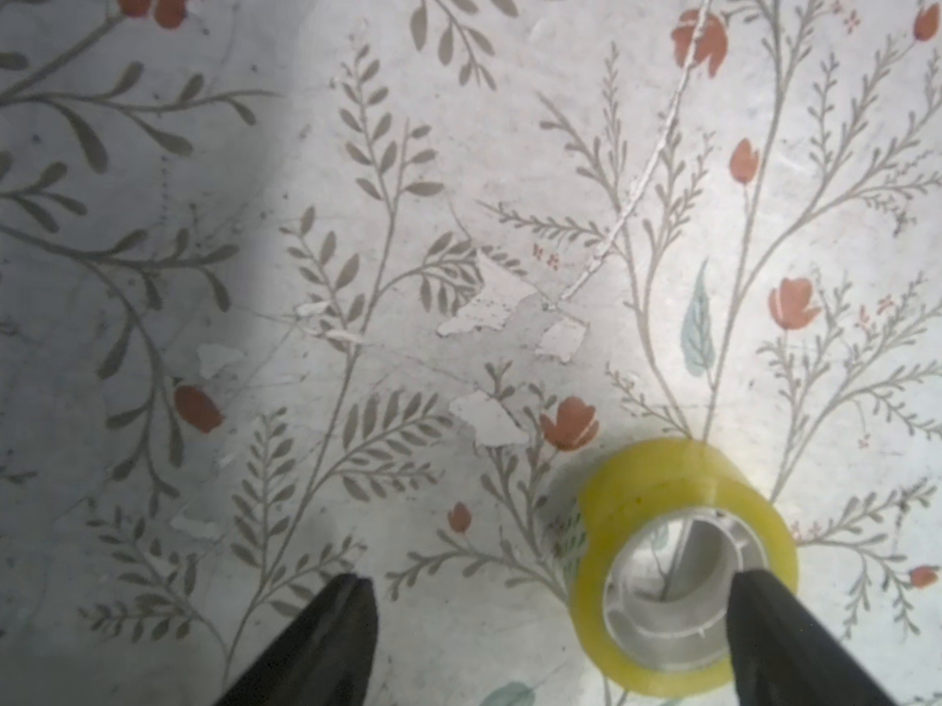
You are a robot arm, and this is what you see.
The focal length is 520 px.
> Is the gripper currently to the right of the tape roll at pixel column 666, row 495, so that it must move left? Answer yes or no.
no
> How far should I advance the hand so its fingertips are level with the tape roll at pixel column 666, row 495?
About 0.5 inches along the axis.
